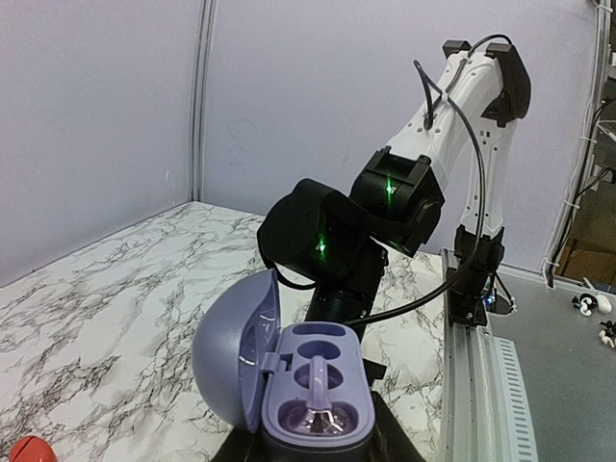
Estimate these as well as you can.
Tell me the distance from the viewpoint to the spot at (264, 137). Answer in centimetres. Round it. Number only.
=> 84
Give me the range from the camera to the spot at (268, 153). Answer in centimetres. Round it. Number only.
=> 85
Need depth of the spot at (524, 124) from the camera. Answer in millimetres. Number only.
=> 599
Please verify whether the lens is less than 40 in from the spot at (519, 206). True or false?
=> true
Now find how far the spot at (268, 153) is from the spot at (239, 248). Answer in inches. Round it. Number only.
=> 12
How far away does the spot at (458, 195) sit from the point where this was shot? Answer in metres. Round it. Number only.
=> 0.72
